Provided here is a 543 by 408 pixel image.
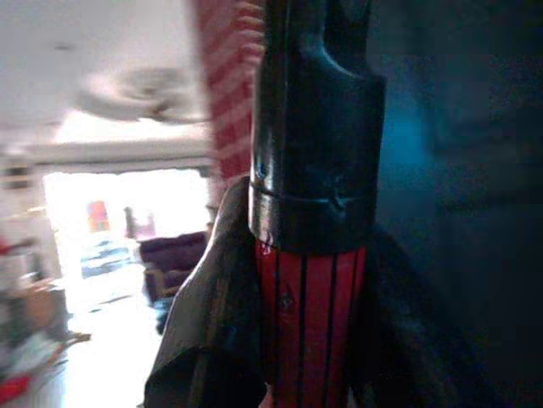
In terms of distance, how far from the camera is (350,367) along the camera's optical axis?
6.6 centimetres

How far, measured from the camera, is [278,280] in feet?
0.20

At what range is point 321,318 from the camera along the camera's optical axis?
6.1 cm

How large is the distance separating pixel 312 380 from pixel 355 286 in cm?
2.1

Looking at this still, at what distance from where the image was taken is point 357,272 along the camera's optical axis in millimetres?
61

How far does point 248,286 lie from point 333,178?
2.3 cm

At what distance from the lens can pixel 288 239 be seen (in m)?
0.06

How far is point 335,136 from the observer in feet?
0.18

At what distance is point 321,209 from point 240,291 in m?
0.02

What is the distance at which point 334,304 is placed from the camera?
2.40 inches

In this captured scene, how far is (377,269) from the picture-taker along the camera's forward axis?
63mm

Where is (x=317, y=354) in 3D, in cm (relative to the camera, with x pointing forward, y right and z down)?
(6.4, 0.8, 2.8)

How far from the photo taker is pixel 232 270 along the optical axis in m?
0.06

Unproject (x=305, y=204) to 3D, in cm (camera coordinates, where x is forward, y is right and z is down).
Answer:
(5.6, 0.5, 0.0)

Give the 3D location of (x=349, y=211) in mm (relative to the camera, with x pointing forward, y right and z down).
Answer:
(57, 13, 1)
